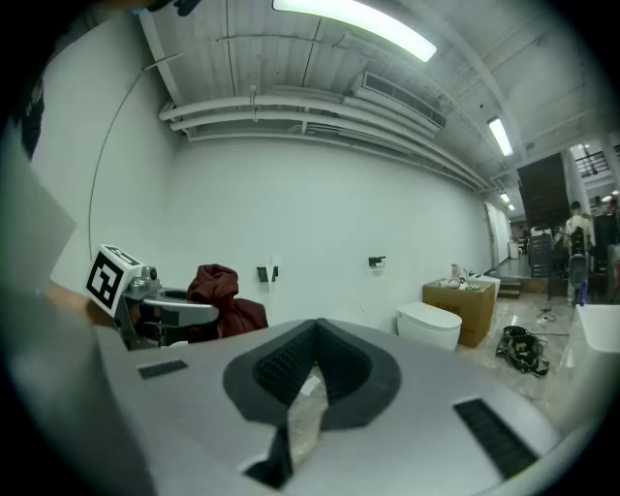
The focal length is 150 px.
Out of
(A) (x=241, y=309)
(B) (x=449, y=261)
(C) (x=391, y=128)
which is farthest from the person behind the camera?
(B) (x=449, y=261)

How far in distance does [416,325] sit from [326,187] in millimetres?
1731

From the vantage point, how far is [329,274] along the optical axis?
144.1cm

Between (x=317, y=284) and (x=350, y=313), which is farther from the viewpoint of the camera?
(x=317, y=284)

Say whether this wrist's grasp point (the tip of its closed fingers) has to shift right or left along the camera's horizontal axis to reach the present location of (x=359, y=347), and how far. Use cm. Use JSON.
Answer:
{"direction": "right", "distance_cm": 3.0}

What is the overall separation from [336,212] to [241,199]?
0.982 m

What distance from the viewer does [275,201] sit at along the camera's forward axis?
1.382 metres

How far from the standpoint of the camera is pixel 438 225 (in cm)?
198.0

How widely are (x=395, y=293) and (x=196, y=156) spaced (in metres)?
2.849

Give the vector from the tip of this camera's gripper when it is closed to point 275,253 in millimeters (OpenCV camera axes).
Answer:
(-370, 12, 1225)

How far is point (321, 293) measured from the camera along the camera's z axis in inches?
55.13

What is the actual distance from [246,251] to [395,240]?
1.700 metres

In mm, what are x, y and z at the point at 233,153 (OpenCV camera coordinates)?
(-899, -1019, 1315)

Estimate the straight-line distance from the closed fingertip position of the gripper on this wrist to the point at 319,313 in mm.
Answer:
1410

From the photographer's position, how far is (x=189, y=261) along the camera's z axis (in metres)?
1.107

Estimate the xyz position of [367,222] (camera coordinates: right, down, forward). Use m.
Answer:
(0.596, -0.278, 1.617)

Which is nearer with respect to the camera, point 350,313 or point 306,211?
point 350,313

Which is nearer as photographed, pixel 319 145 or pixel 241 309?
pixel 241 309

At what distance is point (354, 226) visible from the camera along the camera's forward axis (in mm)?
1566

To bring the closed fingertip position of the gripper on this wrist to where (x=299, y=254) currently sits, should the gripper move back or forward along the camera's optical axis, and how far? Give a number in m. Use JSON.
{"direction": "forward", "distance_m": 1.282}

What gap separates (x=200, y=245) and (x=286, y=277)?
87.9 cm

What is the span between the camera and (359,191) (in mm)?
1637

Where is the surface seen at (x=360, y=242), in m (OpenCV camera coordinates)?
(0.496, -0.041, 1.568)

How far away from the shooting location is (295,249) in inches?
54.50

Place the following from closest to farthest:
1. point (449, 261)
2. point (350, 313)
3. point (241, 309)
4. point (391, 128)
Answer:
point (241, 309)
point (350, 313)
point (391, 128)
point (449, 261)

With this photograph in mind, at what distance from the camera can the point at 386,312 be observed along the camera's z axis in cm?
157.3

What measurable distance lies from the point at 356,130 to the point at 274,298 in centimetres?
200.2
